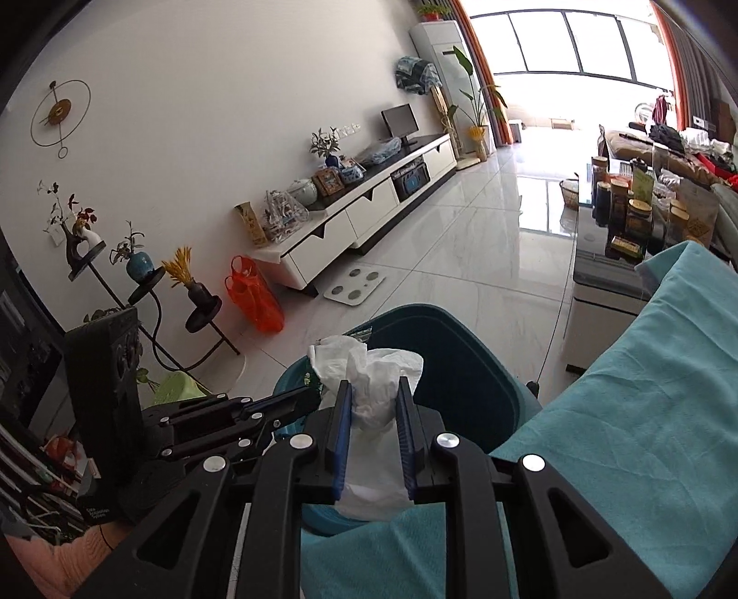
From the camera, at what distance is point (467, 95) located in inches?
84.58

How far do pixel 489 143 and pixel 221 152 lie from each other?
2.698 m

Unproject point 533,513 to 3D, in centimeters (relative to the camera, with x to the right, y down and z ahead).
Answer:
(3.6, 4.4, 4.5)

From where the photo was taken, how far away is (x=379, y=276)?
156.9cm

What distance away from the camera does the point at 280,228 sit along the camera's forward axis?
150.5cm

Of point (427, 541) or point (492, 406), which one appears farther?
point (492, 406)

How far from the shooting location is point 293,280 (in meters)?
1.515

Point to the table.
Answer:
[645, 415]

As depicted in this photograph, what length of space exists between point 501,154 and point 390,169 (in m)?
1.712

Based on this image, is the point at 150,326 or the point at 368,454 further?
the point at 150,326

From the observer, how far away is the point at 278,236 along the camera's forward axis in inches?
59.29

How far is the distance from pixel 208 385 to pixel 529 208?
2.328 metres

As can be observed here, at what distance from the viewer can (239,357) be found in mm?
1474

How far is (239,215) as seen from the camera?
57.57 inches

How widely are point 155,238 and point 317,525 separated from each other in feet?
5.237

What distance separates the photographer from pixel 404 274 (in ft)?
4.968

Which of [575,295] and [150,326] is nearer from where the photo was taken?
[575,295]

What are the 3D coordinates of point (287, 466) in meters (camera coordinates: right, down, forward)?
(-0.022, 0.038, 0.063)
